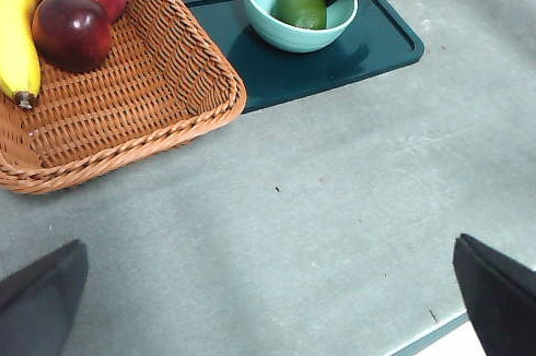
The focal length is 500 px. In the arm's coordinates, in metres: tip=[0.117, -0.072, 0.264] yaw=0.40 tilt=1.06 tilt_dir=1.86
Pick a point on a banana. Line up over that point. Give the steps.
Banana: pixel (6, 22)
Where the gripper would land: below the picture
Gap right in the picture ≈ -0.189 m
Gap up in the picture ≈ 0.273 m
Picture right, in the arm's axes = (cos(yaw), sin(yaw)) = (cos(0.40), sin(0.40)) = (0.921, 0.389)
Picture up, in the arm's axes = (-sin(yaw), cos(yaw)) = (-0.389, 0.921)
Move = gap right × picture right + gap up × picture up = -0.189 × (0.921, 0.389) + 0.273 × (-0.389, 0.921) = (-0.280, 0.178) m
Goal = tip + move = (0.117, -0.072) + (-0.280, 0.178) = (-0.163, 0.106) m
Distance to move = √((-0.280)² + 0.178²) = 0.332 m
Already lined up (within 0.02 m)? 0.332 ≥ 0.02, so no
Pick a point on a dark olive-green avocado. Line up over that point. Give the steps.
Dark olive-green avocado: pixel (300, 4)
Where the gripper would land: below the picture
Gap right in the picture ≈ 0.063 m
Gap up in the picture ≈ 0.369 m
Picture right, in the arm's axes = (cos(yaw), sin(yaw)) = (cos(0.40), sin(0.40)) = (0.921, 0.389)
Picture up, in the arm's axes = (-sin(yaw), cos(yaw)) = (-0.389, 0.921)
Move = gap right × picture right + gap up × picture up = 0.063 × (0.921, 0.389) + 0.369 × (-0.389, 0.921) = (-0.086, 0.364) m
Goal = tip + move = (0.117, -0.072) + (-0.086, 0.364) = (0.031, 0.292) m
Distance to move = √((-0.086)² + 0.364²) = 0.374 m
Already lined up (within 0.02 m)? 0.374 ≥ 0.02, so no
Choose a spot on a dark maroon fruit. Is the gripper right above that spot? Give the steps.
Dark maroon fruit: pixel (71, 32)
Where the gripper would land: below the picture
Gap right in the picture ≈ -0.135 m
Gap up in the picture ≈ 0.267 m
Picture right, in the arm's axes = (cos(yaw), sin(yaw)) = (cos(0.40), sin(0.40)) = (0.921, 0.389)
Picture up, in the arm's axes = (-sin(yaw), cos(yaw)) = (-0.389, 0.921)
Move = gap right × picture right + gap up × picture up = -0.135 × (0.921, 0.389) + 0.267 × (-0.389, 0.921) = (-0.228, 0.193) m
Goal = tip + move = (0.117, -0.072) + (-0.228, 0.193) = (-0.111, 0.121) m
Distance to move = √((-0.228)² + 0.193²) = 0.299 m
Lined up (within 0.02 m)? 0.299 ≥ 0.02, so no
